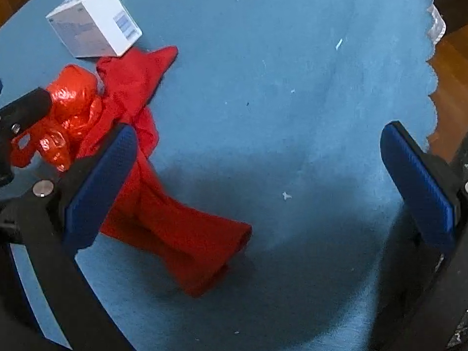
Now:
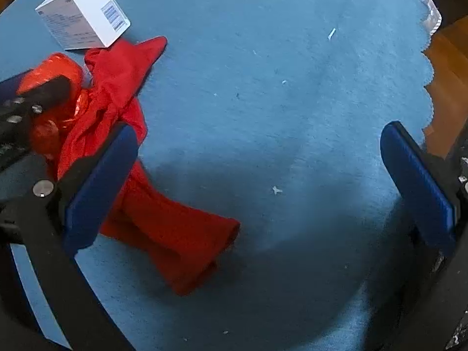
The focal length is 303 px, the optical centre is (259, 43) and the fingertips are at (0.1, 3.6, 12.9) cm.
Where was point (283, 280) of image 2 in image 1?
[291, 281]
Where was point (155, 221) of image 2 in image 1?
[169, 225]
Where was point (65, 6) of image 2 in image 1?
[77, 15]
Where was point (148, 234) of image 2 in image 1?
[161, 238]
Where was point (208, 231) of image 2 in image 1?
[220, 235]
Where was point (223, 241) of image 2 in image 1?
[235, 244]
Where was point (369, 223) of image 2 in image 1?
[373, 227]
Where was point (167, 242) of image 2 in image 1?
[182, 246]
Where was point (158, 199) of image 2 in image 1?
[170, 204]
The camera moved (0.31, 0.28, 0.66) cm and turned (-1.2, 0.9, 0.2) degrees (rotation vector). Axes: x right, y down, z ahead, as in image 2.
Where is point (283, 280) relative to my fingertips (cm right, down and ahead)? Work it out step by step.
In image 1: (291, 281)
Lens distortion: too large to triangulate
Depth ~ 11.8 cm
Right of the camera ~ 1.2 cm
Down from the camera ~ 12.0 cm
From the fingertips = (right, down, depth) - fingertips = (1.2, 12.0, 11.8) - (0.1, 3.6, 12.9) = (1.1, 8.4, -1.1) cm
Would the fingertips close on that exact spot? no
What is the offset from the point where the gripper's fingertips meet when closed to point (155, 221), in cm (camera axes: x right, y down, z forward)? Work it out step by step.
In image 1: (169, 225)
Lens distortion: too large to triangulate
Depth ~ 12.7 cm
Right of the camera ~ -5.3 cm
Down from the camera ~ 9.0 cm
From the fingertips = (right, down, depth) - fingertips = (-5.3, 9.0, 12.7) - (0.1, 3.6, 12.9) = (-5.4, 5.4, -0.2) cm
Would the fingertips close on that exact spot? no
